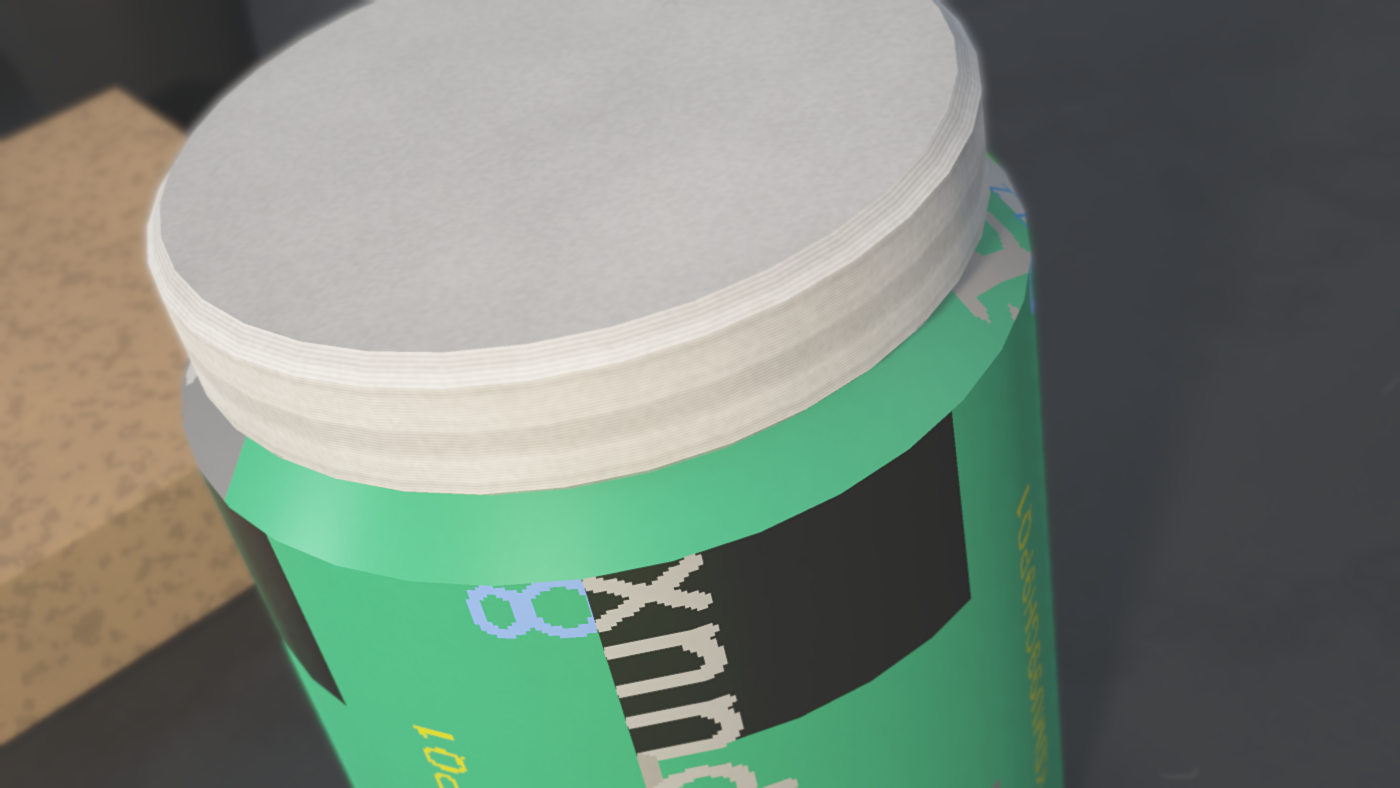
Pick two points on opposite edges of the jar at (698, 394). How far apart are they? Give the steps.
True span: about 8.3 cm
Edges: (182, 394), (1039, 394)
Span in pixels = 1039 - 182 = 857 px
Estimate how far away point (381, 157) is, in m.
0.152
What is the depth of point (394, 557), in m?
0.137
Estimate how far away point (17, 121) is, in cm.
43.4
